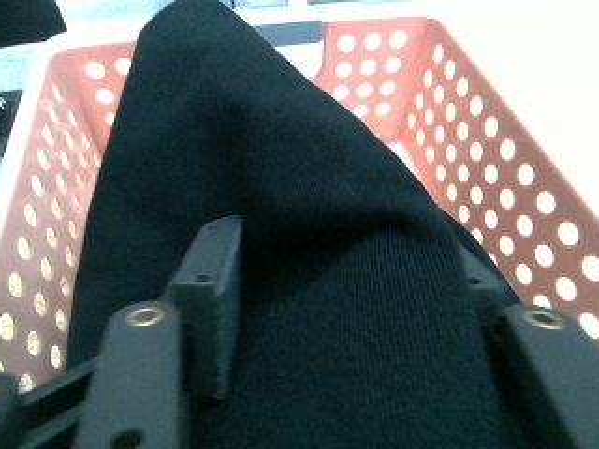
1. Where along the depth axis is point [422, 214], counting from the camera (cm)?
8.4
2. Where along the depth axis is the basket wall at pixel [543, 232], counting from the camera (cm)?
16.5
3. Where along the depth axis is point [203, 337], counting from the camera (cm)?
7.1
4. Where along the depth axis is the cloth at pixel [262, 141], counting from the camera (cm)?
9.8
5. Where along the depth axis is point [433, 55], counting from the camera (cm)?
22.5
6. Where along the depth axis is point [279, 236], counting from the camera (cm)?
9.2
